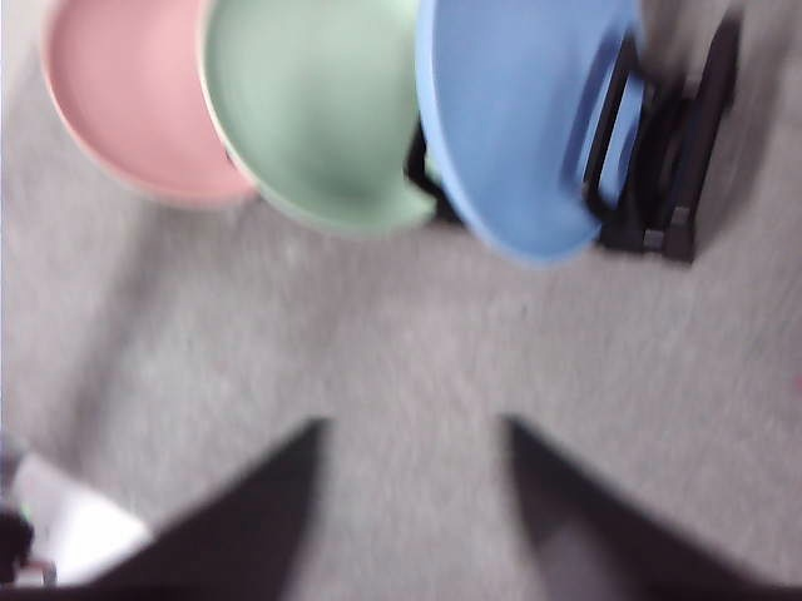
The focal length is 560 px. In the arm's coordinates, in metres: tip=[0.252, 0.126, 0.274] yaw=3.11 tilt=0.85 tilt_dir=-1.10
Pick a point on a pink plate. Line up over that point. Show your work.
Pink plate: at (120, 107)
Spot straight below the gripper: (616, 482)
Gap right in the picture ≈ -0.320 m
Gap up in the picture ≈ 0.281 m
Picture right, in the arm's axes = (cos(yaw), sin(yaw)) = (cos(3.11), sin(3.11)) = (-1.000, 0.032)
Picture up, in the arm's axes = (-sin(yaw), cos(yaw)) = (-0.032, -1.000)
Move = gap right · picture right + gap up · picture up = -0.320 · (-1.000, 0.032) + 0.281 · (-0.032, -1.000) = (0.311, -0.291) m
Goal = tip + move = (0.252, 0.126) + (0.311, -0.291) = (0.563, -0.165) m
Length of the move = √(0.311² + (-0.291)²) = 0.426 m
Lined up already (within 0.02 m)? 0.426 ≥ 0.02, so no
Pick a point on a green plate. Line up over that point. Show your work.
Green plate: at (312, 113)
Spot straight below the gripper: (616, 482)
Gap right in the picture ≈ -0.149 m
Gap up in the picture ≈ 0.233 m
Picture right, in the arm's axes = (cos(yaw), sin(yaw)) = (cos(3.11), sin(3.11)) = (-1.000, 0.032)
Picture up, in the arm's axes = (-sin(yaw), cos(yaw)) = (-0.032, -1.000)
Move = gap right · picture right + gap up · picture up = -0.149 · (-1.000, 0.032) + 0.233 · (-0.032, -1.000) = (0.142, -0.238) m
Goal = tip + move = (0.252, 0.126) + (0.142, -0.238) = (0.394, -0.112) m
Length of the move = √(0.142² + (-0.238)²) = 0.277 m
Lined up already (within 0.02 m)? 0.277 ≥ 0.02, so no
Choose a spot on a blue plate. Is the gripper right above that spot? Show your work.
Blue plate: at (520, 120)
Spot straight below the gripper: (616, 482)
Gap right in the picture ≈ -0.012 m
Gap up in the picture ≈ 0.185 m
Picture right, in the arm's axes = (cos(yaw), sin(yaw)) = (cos(3.11), sin(3.11)) = (-1.000, 0.032)
Picture up, in the arm's axes = (-sin(yaw), cos(yaw)) = (-0.032, -1.000)
Move = gap right · picture right + gap up · picture up = -0.012 · (-1.000, 0.032) + 0.185 · (-0.032, -1.000) = (0.006, -0.185) m
Goal = tip + move = (0.252, 0.126) + (0.006, -0.185) = (0.258, -0.059) m
Length of the move = √(0.006² + (-0.185)²) = 0.185 m
Lined up (within 0.02 m)? 0.185 ≥ 0.02, so no
